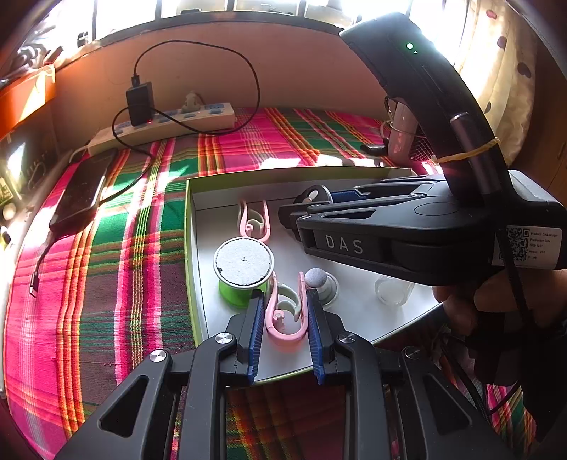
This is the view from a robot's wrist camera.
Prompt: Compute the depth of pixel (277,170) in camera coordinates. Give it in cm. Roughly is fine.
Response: 17 centimeters

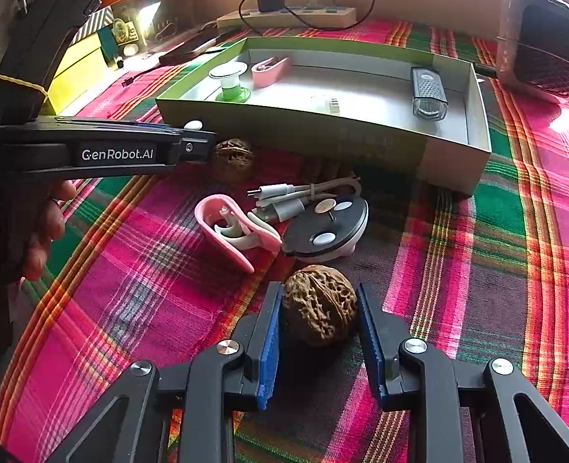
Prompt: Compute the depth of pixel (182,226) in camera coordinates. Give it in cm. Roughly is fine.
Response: 17 centimeters

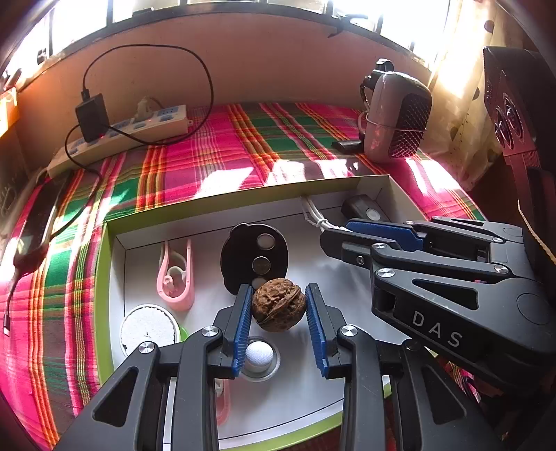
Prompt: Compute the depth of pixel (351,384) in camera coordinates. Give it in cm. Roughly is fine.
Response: 5 centimeters

